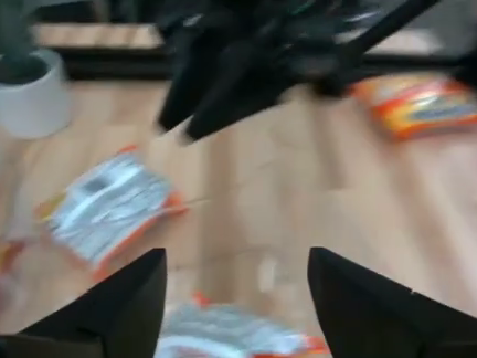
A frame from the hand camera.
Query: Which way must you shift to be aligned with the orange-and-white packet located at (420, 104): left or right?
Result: Right.
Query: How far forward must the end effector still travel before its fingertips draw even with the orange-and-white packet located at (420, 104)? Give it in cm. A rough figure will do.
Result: About 37 centimeters.
